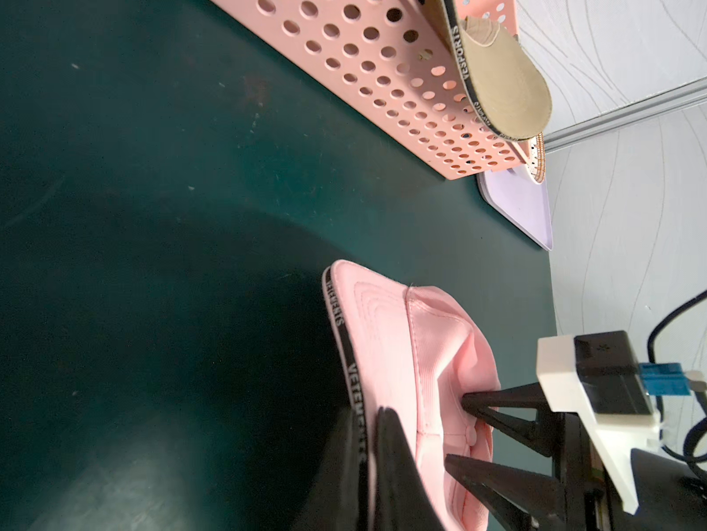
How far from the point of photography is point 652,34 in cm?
45.4

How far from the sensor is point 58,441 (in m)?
0.102

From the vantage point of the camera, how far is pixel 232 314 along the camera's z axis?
0.144 meters

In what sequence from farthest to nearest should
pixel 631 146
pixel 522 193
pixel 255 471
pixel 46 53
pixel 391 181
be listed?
pixel 631 146 → pixel 522 193 → pixel 391 181 → pixel 255 471 → pixel 46 53

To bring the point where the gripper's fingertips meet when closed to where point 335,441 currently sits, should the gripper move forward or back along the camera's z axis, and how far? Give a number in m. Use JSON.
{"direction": "back", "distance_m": 0.017}

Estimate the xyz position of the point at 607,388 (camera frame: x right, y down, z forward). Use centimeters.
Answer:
(12.6, 5.7, 14.3)

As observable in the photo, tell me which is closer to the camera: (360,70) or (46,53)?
(46,53)

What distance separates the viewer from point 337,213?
19.9 centimetres

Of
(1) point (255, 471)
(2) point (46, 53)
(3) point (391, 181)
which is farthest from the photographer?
(3) point (391, 181)

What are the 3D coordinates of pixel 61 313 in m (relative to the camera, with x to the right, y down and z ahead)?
(-0.097, 0.015, 0.105)

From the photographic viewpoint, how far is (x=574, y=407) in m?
0.154

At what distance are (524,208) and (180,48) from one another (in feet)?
1.824

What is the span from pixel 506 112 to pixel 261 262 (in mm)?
166

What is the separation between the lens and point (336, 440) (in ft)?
0.261

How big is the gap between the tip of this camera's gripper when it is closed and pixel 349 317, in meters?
0.032

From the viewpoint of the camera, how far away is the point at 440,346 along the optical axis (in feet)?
0.599

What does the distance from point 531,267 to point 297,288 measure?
20.05 inches

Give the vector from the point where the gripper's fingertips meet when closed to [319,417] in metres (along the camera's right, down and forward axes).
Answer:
(-0.024, 0.033, 0.076)

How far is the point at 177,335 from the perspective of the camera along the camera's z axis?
0.419 feet

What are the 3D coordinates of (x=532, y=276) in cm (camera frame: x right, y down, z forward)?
(33.0, 1.8, 53.2)

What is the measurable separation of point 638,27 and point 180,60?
26.64 inches

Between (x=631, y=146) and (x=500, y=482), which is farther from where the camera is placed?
(x=631, y=146)

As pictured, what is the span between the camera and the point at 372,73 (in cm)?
18.2

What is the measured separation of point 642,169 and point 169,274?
0.867 metres

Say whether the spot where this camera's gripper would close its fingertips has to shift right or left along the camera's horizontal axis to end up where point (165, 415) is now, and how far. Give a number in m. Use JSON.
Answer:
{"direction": "left", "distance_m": 0.079}

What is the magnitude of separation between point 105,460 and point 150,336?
0.131 feet

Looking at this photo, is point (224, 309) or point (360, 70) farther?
point (360, 70)
